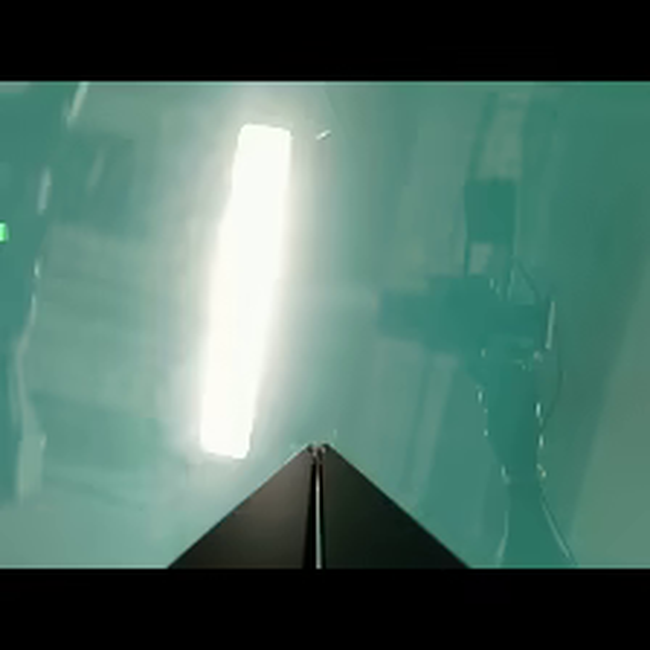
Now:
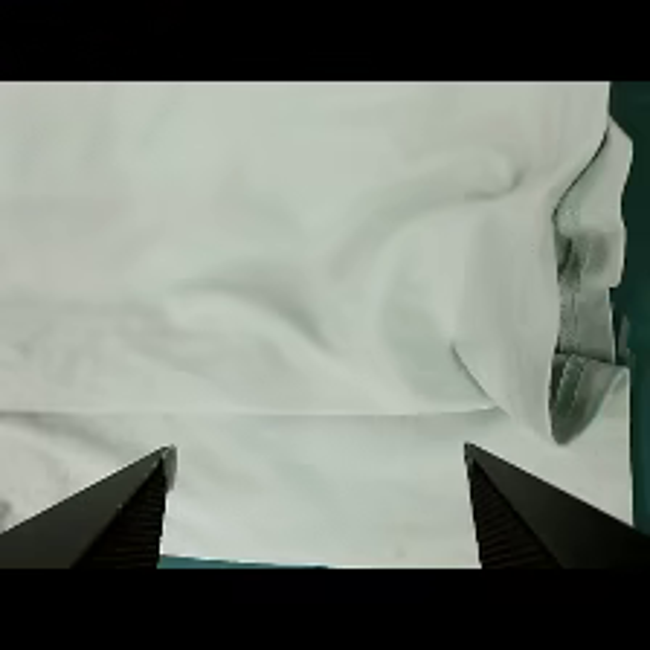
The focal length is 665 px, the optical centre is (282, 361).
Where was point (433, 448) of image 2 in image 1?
out of view
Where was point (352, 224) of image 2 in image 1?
out of view
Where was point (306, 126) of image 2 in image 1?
out of view
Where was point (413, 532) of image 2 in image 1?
out of view
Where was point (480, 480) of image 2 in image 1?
on the gripper
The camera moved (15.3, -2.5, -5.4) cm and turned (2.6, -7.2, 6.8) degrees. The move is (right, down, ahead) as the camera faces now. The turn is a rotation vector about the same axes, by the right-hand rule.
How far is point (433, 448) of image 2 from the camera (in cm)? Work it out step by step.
Same point in image 1: out of view, so can't triangulate
Estimated depth ≈ 32.8 cm
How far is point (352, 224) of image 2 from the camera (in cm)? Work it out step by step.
Same point in image 1: out of view, so can't triangulate
Estimated depth ≈ 31.8 cm
